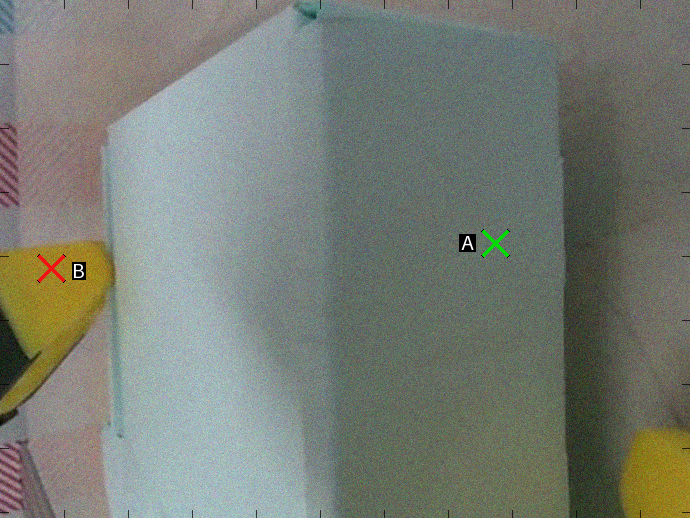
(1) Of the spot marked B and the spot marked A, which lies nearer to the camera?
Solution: It looks like the spot marked A is nearer.
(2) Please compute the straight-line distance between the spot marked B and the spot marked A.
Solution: 150 millimeters or so.
